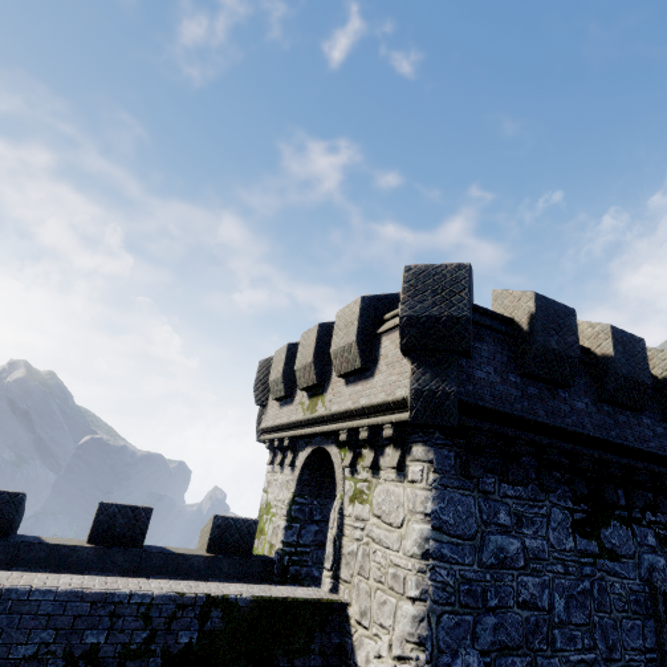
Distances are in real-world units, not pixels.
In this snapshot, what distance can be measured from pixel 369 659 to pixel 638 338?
931cm

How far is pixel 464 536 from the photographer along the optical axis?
792 centimetres

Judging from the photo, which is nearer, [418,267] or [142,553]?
[418,267]

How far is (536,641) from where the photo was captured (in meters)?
8.04

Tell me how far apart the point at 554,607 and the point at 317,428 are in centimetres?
645

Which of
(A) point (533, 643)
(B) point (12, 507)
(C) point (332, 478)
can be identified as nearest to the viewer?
(A) point (533, 643)

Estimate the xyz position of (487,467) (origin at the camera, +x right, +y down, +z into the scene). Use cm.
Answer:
(305, 265, 856)

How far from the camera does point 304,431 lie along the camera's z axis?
12.8m

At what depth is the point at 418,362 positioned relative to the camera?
27.3 feet

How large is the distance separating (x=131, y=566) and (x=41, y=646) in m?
4.25

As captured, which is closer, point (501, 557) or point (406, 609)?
point (406, 609)

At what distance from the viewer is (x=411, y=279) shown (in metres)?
8.65

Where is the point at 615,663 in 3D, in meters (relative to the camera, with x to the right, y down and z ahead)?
(5.58, 6.50, 8.74)

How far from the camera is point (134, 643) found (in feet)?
24.7

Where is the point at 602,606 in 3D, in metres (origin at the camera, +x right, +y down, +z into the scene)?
(5.50, 5.57, 8.97)

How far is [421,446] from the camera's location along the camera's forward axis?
332 inches

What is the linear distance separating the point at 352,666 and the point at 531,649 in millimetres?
3332

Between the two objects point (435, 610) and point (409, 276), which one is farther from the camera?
point (409, 276)

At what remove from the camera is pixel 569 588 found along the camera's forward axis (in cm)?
871

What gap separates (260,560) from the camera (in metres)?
12.5

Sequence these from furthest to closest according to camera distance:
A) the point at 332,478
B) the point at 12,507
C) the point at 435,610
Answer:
1. the point at 332,478
2. the point at 12,507
3. the point at 435,610

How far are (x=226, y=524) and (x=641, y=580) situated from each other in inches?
406

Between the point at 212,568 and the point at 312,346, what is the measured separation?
6.51 m
